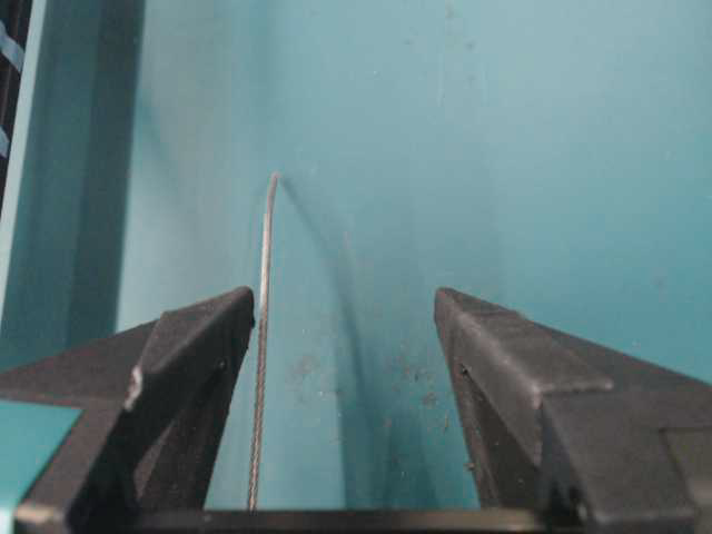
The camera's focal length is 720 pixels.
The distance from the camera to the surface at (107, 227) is 21.7 centimeters.
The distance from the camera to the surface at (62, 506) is 7.8 centimeters.
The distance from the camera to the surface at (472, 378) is 12.7 centimeters.
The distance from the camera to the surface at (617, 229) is 21.0 centimeters.
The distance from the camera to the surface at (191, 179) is 22.1 centimeters.
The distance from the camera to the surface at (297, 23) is 23.8 centimeters.
